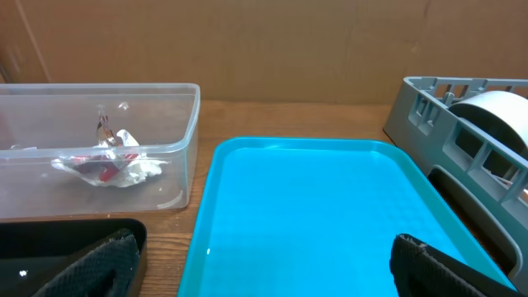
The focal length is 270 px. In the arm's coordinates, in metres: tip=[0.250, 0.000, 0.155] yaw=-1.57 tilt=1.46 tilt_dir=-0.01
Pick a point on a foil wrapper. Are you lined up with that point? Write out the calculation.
Foil wrapper: at (109, 169)
Where the gripper would land, going straight down: below the image
Gap right in the image ≈ -0.153 m
Gap up in the image ≈ 0.156 m
Image right, in the arm's axes = (cos(yaw), sin(yaw)) = (cos(-1.57), sin(-1.57)) = (0.001, -1.000)
Image up, in the arm's axes = (-sin(yaw), cos(yaw)) = (1.000, 0.001)
Move = gap right × image right + gap up × image up = -0.153 × (0.001, -1.000) + 0.156 × (1.000, 0.001) = (0.156, 0.153) m
Goal = tip + move = (0.250, 0.000) + (0.156, 0.153) = (0.406, 0.153) m
Length of the move = √(0.156² + 0.153²) = 0.219 m
Lined up (within 0.02 m)? 0.219 ≥ 0.02, so no
